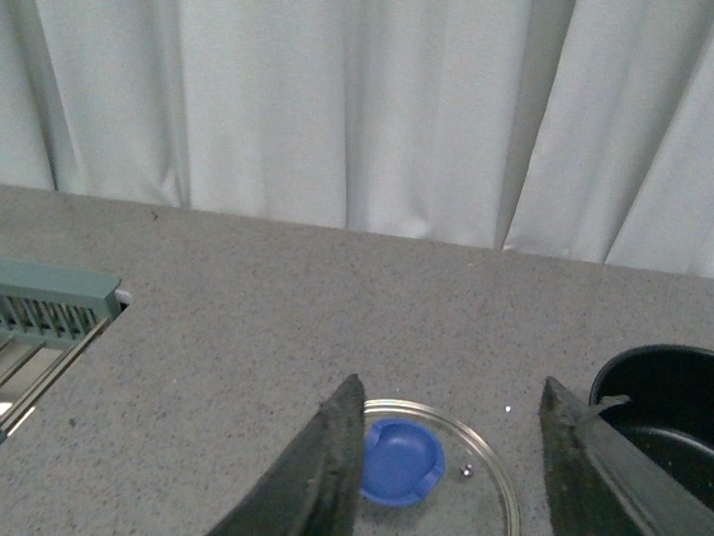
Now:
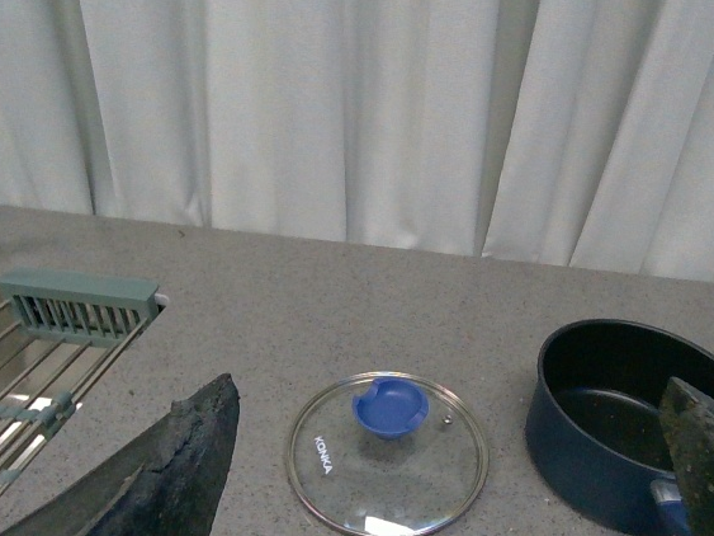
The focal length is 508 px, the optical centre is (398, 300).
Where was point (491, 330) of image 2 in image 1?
[517, 344]
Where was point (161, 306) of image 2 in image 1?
[124, 305]
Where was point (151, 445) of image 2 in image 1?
on the gripper
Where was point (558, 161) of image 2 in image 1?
[601, 140]
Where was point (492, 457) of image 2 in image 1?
[523, 520]
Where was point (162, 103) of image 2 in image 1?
[128, 59]
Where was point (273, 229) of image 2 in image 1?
[261, 212]
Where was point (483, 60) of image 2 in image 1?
[518, 10]
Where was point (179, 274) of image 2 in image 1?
[147, 266]
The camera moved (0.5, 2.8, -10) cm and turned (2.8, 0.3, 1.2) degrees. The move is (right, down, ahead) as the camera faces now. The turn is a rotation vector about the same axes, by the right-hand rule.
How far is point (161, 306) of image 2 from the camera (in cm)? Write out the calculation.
Same point in image 1: (124, 305)
Lens distortion: small
Corrected for the turn = (124, 305) rotated by (-2.8, -0.3, -1.2) degrees = (120, 336)
Parallax in x = 120 - 161 = -41 px
Pixels from centre = 120 - 398 = -278 px
Depth = (focal length * move right - pixels from centre * move ahead) / parallax = (508 * 0.5 - (-278) * (-10)) / (-41) = (254 - 2780) / (-41) = -2526 / (-41) = 61.6 cm
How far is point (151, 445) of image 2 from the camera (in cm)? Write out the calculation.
Same point in image 1: it moves with the camera, so can't triangulate
Depth ≈ 7.6 cm
